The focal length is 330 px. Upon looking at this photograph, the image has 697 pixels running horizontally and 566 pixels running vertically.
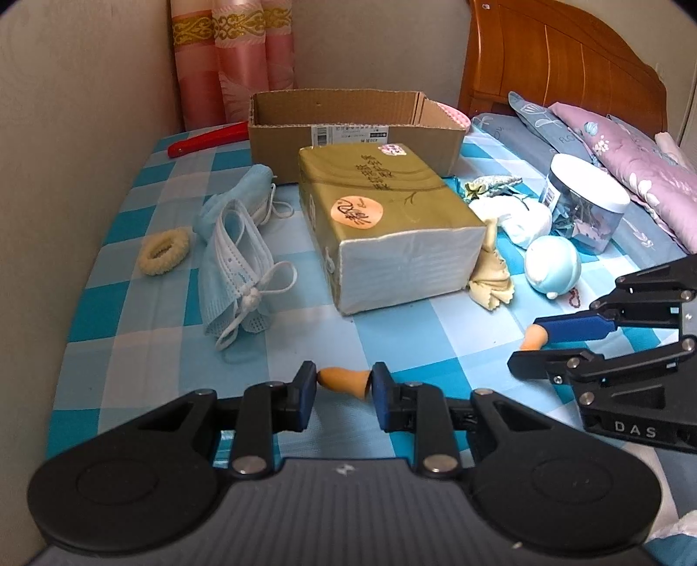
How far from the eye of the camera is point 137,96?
0.322m

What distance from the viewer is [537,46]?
82.3cm

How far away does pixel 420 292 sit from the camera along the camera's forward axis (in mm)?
210

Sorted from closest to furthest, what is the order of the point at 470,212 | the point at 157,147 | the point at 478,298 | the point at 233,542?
the point at 233,542, the point at 470,212, the point at 478,298, the point at 157,147

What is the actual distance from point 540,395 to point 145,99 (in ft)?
1.897

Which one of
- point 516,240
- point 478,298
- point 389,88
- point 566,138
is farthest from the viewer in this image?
point 389,88

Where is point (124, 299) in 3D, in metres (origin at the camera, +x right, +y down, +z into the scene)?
(-0.169, 0.005, 0.208)

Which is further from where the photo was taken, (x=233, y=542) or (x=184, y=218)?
(x=184, y=218)

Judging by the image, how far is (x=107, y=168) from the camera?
0.263 meters

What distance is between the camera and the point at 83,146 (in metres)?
0.208

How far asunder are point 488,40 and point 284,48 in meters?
0.799

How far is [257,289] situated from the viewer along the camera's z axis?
170mm

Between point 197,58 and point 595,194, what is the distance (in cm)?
66.0

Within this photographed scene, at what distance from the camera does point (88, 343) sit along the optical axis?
179mm

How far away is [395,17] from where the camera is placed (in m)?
0.840

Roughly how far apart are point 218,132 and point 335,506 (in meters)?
0.474

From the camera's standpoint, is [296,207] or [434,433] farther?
[296,207]

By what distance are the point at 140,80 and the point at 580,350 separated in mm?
566

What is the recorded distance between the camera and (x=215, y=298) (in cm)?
17.5

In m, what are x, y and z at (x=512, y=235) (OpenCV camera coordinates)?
(0.151, -0.052, 0.261)

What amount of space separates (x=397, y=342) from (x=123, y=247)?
9.95 inches

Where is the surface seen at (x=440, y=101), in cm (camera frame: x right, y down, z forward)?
(39.8, -79.6, 113.7)

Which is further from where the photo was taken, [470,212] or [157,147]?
[157,147]
